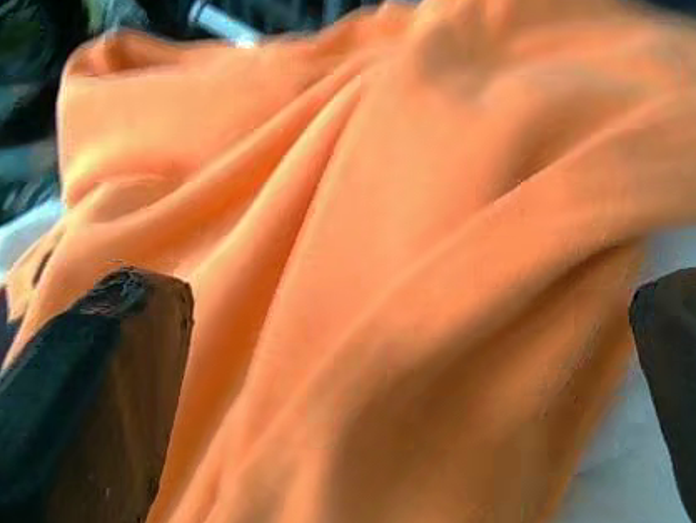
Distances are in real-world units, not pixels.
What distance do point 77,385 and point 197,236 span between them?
0.318 feet

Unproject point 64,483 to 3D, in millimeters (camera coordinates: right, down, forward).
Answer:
(-26, 20, 62)

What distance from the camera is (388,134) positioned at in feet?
0.471

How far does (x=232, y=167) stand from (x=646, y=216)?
0.312 feet

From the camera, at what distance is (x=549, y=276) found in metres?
0.117

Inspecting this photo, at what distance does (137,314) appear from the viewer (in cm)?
8.2

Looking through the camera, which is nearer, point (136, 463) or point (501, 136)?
point (136, 463)

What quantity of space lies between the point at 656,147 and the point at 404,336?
0.059 meters

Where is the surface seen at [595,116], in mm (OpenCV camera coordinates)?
(51, -30, 138)

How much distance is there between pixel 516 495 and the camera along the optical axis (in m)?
0.132

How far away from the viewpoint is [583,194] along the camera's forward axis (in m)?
0.117

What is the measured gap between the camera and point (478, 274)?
0.382ft

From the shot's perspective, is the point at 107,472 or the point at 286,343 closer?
the point at 107,472

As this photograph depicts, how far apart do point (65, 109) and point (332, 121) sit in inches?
3.89

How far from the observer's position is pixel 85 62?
21.0cm

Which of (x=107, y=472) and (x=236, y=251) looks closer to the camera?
(x=107, y=472)

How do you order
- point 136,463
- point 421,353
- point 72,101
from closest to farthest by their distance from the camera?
point 136,463 < point 421,353 < point 72,101

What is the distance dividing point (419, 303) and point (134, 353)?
5.4 centimetres

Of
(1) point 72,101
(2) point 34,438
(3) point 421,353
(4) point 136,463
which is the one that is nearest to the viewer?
(2) point 34,438

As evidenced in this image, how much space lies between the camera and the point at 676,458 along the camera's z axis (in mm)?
92

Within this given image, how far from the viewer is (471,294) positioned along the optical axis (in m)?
0.116

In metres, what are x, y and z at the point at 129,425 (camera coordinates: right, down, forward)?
(-0.025, 0.019, 0.079)

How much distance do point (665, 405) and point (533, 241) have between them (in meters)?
0.035
